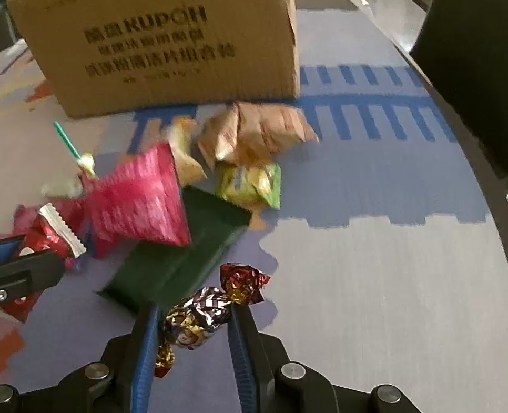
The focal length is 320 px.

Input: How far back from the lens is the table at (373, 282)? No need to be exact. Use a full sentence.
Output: The distance from the camera to the table at (373, 282) comes out to 17 cm.
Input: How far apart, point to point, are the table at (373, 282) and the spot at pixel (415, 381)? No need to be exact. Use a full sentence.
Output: Taking depth into account, the table at (373, 282) and the spot at pixel (415, 381) are 6 cm apart.
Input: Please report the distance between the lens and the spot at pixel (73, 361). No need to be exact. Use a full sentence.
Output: Seen from the camera, the spot at pixel (73, 361) lies at a depth of 15 cm.
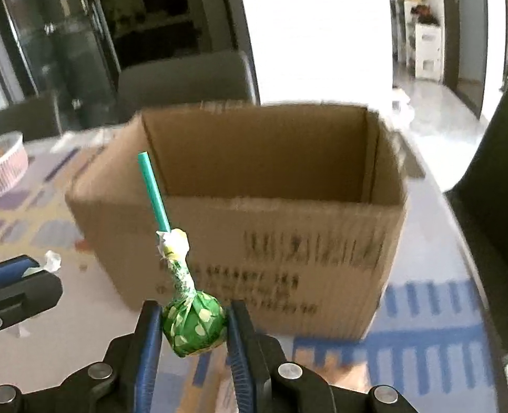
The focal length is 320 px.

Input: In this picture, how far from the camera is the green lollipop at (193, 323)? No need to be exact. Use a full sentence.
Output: Measured from the camera, the green lollipop at (193, 323) is 10 cm away.
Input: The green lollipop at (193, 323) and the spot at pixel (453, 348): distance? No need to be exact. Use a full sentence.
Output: distance from the green lollipop at (193, 323) to the spot at pixel (453, 348) is roughly 26 cm
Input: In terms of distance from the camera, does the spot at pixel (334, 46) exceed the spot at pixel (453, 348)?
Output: yes
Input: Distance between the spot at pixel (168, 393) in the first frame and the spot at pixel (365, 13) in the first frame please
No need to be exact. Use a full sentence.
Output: The 3D distance between the spot at pixel (168, 393) in the first frame and the spot at pixel (365, 13) in the first frame comes to 50 cm.
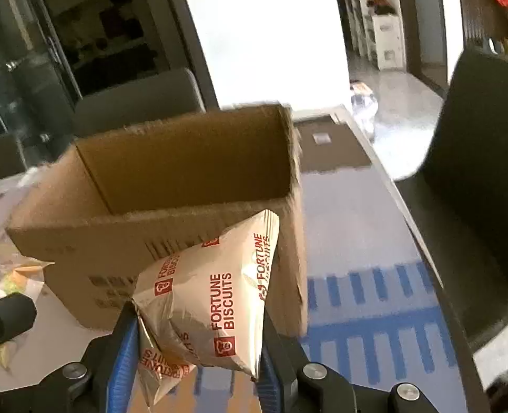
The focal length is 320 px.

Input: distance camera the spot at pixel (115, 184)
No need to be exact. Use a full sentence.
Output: The z-distance from the camera to the spot at pixel (115, 184) is 34 cm.
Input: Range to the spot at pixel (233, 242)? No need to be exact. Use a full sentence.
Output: As far as I can tell, the spot at pixel (233, 242) is 11 cm from the camera.
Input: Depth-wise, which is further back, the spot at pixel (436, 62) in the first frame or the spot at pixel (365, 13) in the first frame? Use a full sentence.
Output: Of the spot at pixel (436, 62) in the first frame and the spot at pixel (365, 13) in the first frame, the more remote from the camera is the spot at pixel (436, 62) in the first frame.
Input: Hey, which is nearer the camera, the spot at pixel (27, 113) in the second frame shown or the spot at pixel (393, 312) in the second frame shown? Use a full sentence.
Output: Out of the spot at pixel (27, 113) in the second frame shown and the spot at pixel (393, 312) in the second frame shown, closest to the camera is the spot at pixel (393, 312) in the second frame shown.
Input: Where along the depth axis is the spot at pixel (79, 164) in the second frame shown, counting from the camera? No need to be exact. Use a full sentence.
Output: The image puts the spot at pixel (79, 164) in the second frame shown at a depth of 59 cm.
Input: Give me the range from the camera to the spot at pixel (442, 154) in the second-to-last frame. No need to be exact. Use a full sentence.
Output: Measured from the camera, the spot at pixel (442, 154) in the second-to-last frame is 183 cm away.
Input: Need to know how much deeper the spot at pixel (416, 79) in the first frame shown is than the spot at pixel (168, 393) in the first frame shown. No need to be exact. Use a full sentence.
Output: The spot at pixel (416, 79) in the first frame shown is more remote from the camera than the spot at pixel (168, 393) in the first frame shown by 15 cm.
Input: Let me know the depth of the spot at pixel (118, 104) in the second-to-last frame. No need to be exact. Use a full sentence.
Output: The camera sees the spot at pixel (118, 104) in the second-to-last frame at a depth of 80 cm.
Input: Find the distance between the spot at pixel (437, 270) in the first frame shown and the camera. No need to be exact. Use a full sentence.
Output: Along the camera's viewing axis, the spot at pixel (437, 270) in the first frame shown is 16 cm out.
